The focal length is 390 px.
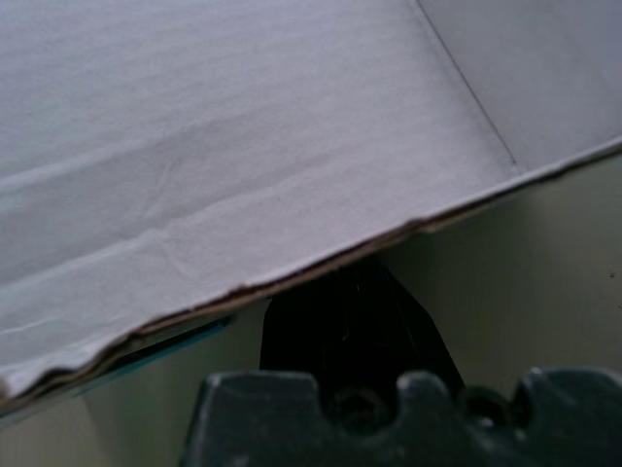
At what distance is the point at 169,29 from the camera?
15.0cm

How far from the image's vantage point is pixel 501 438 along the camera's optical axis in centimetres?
6.5

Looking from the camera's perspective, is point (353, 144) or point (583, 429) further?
point (353, 144)

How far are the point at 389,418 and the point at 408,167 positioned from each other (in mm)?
107

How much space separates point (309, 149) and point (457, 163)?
0.192 feet

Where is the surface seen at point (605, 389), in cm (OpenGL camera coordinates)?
(5.4, -2.8, -6.9)

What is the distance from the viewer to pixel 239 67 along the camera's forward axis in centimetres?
15.5

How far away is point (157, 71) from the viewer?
0.153m

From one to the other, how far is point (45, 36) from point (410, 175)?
15.0 centimetres

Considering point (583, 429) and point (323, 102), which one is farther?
point (323, 102)

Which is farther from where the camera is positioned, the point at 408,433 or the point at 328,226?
the point at 328,226

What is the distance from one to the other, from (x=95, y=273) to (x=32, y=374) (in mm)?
39

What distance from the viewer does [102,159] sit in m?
0.145

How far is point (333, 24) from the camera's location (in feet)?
0.542

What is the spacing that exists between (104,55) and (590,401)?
185 millimetres

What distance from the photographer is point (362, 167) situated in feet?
0.494

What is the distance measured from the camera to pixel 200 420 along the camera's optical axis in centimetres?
6.0

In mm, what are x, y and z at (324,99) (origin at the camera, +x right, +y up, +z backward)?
(7, 55, -158)

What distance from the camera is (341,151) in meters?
0.153

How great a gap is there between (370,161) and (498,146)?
5.3 centimetres

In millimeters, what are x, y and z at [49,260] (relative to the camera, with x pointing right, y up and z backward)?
(-86, -9, -126)
